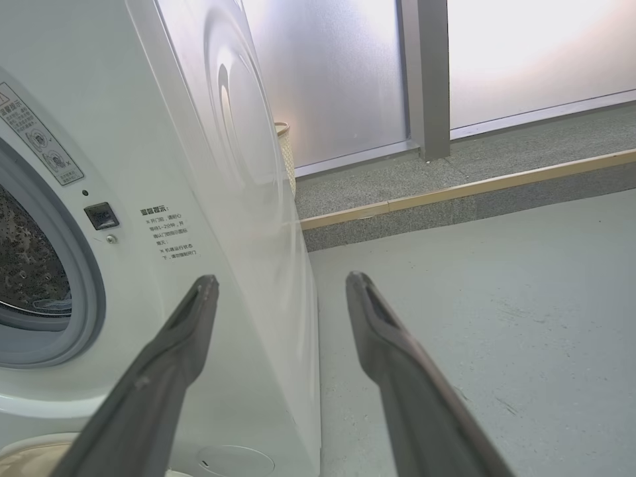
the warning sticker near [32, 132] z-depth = 21.3 centimetres.
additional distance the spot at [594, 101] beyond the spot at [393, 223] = 19.7 centimetres.
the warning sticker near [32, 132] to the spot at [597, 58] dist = 155.6 centimetres.
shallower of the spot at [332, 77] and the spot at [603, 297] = The spot at [603, 297].
